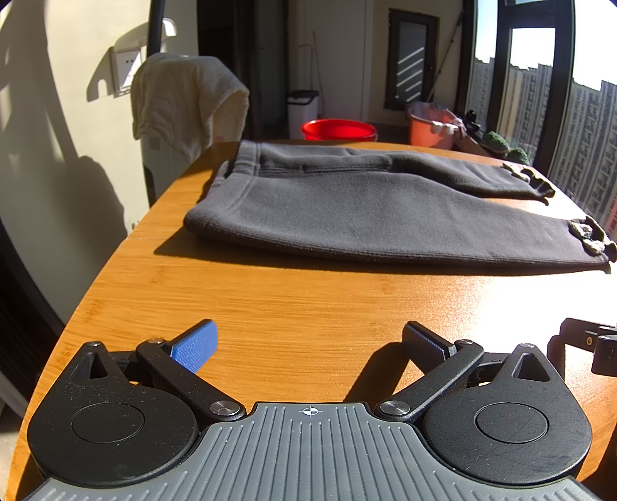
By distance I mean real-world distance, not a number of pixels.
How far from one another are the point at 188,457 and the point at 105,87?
0.689m

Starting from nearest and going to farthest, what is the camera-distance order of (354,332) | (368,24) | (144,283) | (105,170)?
(354,332) → (144,283) → (105,170) → (368,24)

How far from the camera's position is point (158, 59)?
0.337 metres

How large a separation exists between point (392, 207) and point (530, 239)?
0.497 ft

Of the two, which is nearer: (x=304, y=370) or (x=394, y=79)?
(x=304, y=370)

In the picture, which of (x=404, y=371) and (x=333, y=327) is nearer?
(x=404, y=371)

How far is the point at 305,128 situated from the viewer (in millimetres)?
1203

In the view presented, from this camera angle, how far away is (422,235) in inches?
9.20

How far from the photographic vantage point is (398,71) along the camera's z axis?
1962 millimetres

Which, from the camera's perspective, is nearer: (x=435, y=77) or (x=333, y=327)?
(x=333, y=327)

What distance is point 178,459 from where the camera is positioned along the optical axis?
42 mm

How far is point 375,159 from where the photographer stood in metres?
0.304

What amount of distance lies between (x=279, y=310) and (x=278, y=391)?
0.057 m

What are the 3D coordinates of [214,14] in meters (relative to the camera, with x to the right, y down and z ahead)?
(-0.547, -1.379, 1.159)

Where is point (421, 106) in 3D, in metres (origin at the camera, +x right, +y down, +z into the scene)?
(0.861, -1.143, 1.900)

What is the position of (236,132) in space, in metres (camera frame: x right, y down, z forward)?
(-0.135, -0.227, 0.492)

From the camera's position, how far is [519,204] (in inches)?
11.85

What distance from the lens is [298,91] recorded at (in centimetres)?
188.8

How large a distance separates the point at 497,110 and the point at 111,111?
2015 millimetres

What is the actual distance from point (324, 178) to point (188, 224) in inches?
5.83

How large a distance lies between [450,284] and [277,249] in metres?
0.135

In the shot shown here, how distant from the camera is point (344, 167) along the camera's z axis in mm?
308

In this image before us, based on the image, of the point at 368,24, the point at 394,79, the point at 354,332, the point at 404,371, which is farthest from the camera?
the point at 394,79
